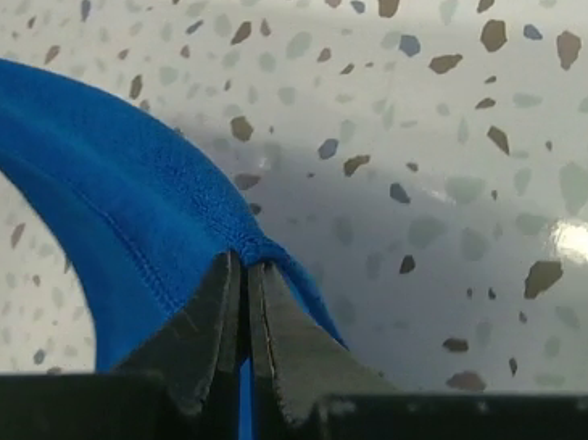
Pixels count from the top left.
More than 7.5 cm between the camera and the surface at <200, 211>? Yes.
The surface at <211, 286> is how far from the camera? ~11.9 cm.
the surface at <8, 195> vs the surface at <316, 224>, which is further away The surface at <8, 195>.
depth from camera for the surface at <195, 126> ~46.8 cm.
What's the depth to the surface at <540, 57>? ~35.2 cm.
